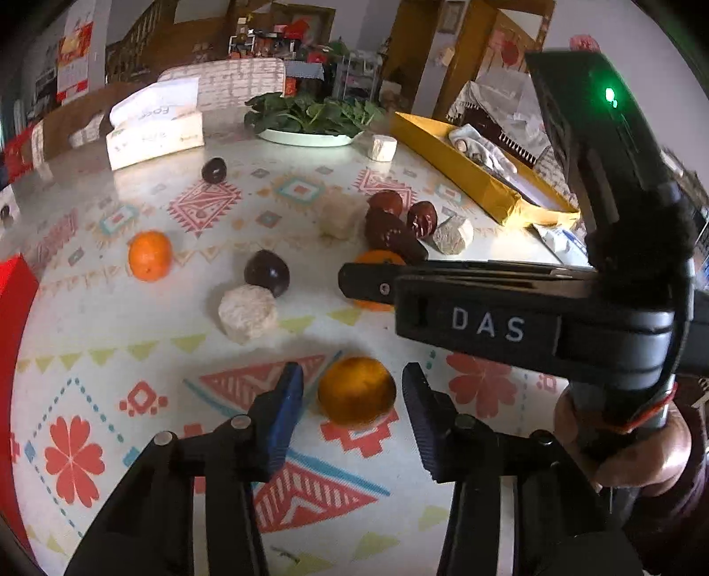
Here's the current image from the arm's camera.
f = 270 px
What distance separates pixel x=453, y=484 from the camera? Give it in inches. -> 4.0 inches
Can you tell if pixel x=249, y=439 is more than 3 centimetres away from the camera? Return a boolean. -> True
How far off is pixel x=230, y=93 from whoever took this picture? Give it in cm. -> 56.6 centimetres
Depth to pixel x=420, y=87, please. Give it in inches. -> 88.6 inches
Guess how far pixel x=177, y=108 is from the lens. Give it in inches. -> 9.1 inches
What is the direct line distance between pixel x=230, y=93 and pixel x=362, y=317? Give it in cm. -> 81.8 centimetres
